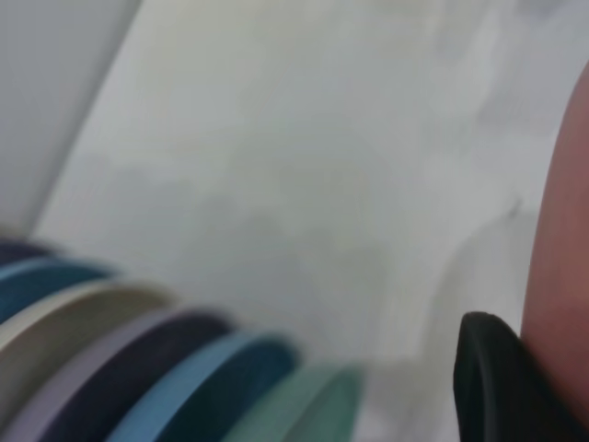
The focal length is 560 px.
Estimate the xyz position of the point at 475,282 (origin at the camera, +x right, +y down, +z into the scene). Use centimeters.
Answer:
(11.4, 3.6, 37.0)

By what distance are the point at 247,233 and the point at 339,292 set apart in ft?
0.261

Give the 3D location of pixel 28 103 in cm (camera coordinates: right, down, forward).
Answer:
(-20.0, -9.1, 41.8)

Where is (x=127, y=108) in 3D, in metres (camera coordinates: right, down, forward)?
(-0.137, -0.095, 0.448)

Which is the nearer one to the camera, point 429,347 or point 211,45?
point 429,347

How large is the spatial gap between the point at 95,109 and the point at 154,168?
7.5 centimetres

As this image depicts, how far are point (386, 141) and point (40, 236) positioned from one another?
0.270 m

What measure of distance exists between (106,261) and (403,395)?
232mm

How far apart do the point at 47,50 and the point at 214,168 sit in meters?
0.153

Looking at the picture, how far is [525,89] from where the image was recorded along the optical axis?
0.396 meters

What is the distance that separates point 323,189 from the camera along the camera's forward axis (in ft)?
1.324

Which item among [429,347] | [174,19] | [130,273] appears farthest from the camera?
[174,19]

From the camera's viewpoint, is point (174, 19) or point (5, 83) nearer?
point (5, 83)

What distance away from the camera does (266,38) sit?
1.447 feet

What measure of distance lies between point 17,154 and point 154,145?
0.097 metres

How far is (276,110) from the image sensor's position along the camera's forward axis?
0.425 m

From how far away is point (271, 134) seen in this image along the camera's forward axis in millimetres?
421

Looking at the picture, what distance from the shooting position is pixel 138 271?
0.413 metres

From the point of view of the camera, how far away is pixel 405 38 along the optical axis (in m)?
0.422

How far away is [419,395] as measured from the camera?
360mm

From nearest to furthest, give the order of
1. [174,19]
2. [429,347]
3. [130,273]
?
[429,347]
[130,273]
[174,19]

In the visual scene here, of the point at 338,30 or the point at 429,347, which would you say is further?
the point at 338,30

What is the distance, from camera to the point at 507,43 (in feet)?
1.336
